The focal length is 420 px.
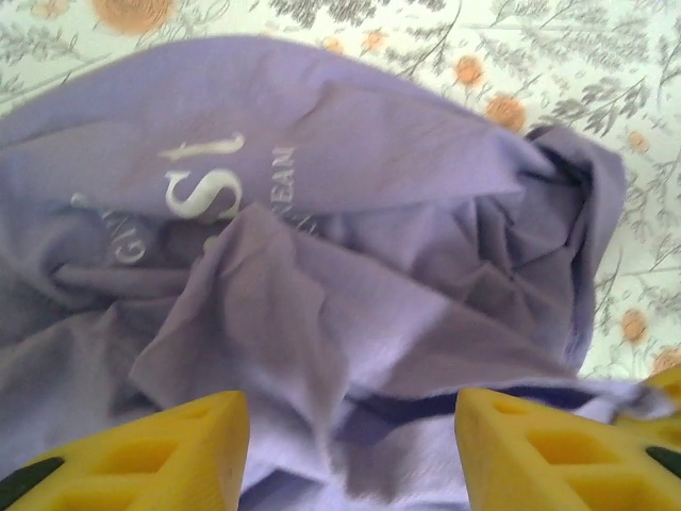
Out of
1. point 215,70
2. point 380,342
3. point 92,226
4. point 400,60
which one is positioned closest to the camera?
point 380,342

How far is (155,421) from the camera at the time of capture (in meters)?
0.076

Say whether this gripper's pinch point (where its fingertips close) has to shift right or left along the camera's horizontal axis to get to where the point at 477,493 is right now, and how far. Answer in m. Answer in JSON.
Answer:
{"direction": "right", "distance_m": 0.024}

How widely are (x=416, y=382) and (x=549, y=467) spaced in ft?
0.312

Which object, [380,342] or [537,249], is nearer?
[380,342]

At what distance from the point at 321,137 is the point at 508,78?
0.166 meters

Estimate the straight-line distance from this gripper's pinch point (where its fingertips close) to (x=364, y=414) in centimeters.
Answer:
7.7

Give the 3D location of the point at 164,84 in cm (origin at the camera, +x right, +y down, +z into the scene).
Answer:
(-9.4, -9.0, 21.6)

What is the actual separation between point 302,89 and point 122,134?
0.303 feet

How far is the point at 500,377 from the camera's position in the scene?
0.139 m

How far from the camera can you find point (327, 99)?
21.1cm

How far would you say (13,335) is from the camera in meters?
0.172

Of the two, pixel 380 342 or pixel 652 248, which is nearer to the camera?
pixel 380 342

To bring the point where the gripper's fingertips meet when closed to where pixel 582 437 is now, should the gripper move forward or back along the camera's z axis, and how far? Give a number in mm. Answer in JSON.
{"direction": "back", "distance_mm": 24}

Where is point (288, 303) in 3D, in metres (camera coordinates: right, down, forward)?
(-0.020, 0.017, 0.151)

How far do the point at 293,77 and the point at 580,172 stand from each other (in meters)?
0.169

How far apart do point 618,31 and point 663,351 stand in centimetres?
23.7

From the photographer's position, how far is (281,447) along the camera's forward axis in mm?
150

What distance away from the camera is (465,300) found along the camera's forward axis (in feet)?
0.642

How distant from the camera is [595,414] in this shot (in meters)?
0.119

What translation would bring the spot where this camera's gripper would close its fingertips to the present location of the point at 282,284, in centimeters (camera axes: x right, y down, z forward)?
(-2.4, -2.4, 5.9)

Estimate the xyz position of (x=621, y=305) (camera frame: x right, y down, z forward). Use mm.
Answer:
(184, 32, 273)

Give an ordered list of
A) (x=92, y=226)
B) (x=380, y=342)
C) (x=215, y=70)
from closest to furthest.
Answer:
1. (x=380, y=342)
2. (x=92, y=226)
3. (x=215, y=70)

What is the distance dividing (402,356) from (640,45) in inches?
12.66

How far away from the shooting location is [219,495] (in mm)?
75

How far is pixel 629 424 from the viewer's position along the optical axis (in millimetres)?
114

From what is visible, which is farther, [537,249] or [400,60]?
[400,60]
